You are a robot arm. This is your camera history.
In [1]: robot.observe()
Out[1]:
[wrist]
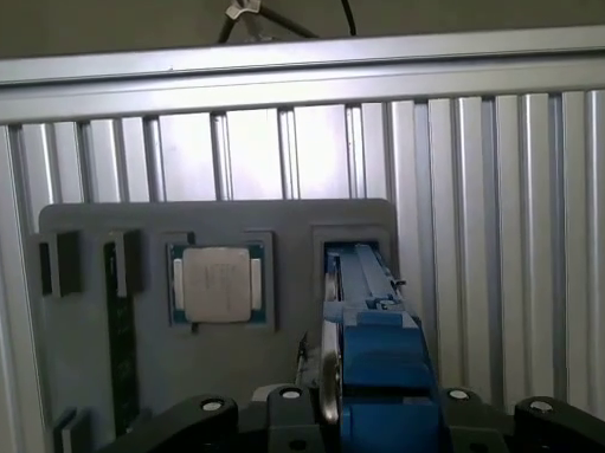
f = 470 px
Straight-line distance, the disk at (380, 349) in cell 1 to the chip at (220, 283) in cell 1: 6 in.
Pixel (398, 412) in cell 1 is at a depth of 4 in.
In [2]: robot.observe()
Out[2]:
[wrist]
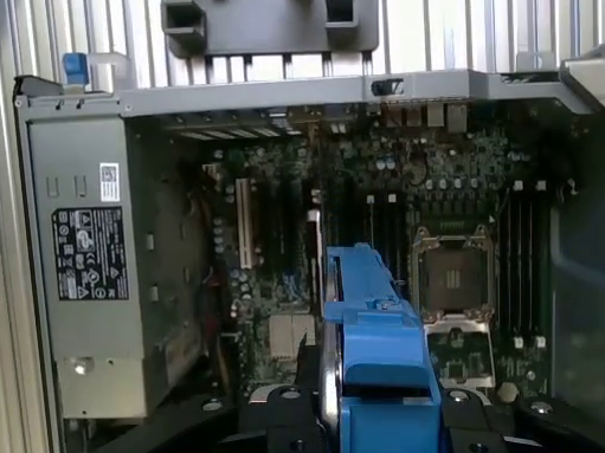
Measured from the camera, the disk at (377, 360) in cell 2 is 4 in away.
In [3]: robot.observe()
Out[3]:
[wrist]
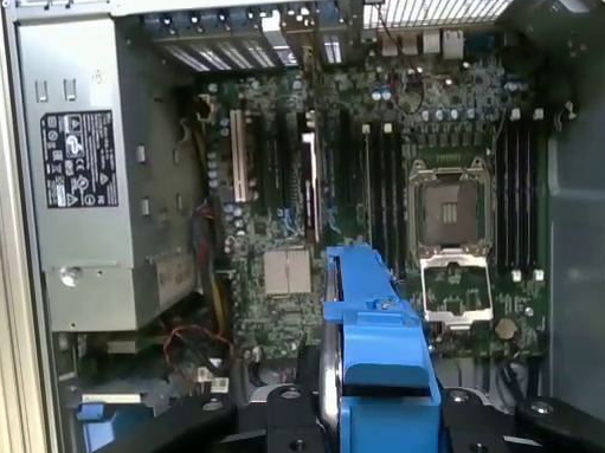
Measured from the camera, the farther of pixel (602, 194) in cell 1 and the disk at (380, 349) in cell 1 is pixel (602, 194) in cell 1.
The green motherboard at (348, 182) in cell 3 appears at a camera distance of 17 in.
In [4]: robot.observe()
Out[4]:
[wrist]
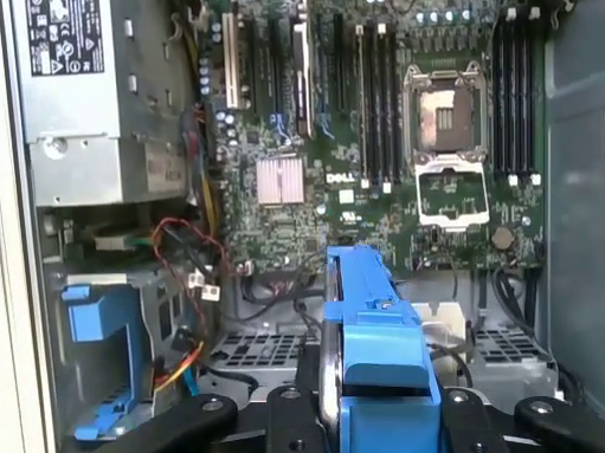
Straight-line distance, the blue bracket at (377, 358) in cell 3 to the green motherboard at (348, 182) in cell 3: 14 in.
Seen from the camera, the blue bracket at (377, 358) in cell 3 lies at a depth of 4 in.
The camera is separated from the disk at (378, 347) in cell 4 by 4 in.
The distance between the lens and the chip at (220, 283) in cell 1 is 10 in.
